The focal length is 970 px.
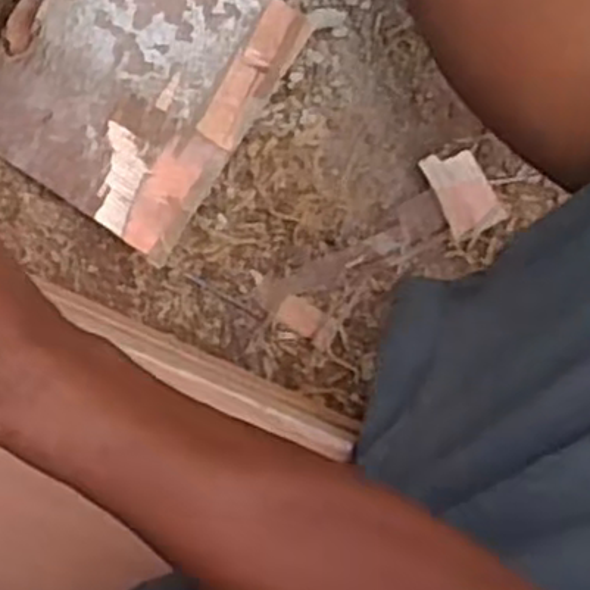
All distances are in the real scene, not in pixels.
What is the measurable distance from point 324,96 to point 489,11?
0.571 feet

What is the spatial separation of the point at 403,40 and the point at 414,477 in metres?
0.333

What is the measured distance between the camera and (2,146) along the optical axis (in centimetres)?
63.5

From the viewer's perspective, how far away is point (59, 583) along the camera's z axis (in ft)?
1.701

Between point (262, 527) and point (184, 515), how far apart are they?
0.025 meters

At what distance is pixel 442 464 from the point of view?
0.506 meters

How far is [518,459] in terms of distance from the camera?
18.70 inches

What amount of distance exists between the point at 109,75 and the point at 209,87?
6.9 cm

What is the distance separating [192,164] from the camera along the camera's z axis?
659 millimetres

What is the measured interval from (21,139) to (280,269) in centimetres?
20.6

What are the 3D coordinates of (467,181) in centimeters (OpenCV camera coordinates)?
(12.3, -8.4, 72.3)

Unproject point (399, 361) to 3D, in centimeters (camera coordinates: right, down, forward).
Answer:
(5.7, 3.5, 57.5)

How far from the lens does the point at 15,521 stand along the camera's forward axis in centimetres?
51.8

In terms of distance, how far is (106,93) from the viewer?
0.638 m

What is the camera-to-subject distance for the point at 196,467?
1.074ft

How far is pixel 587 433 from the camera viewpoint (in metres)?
0.462

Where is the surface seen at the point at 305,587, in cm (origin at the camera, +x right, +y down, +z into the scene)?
(0.2, 8.8, 32.0)

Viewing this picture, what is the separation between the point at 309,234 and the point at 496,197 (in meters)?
0.142
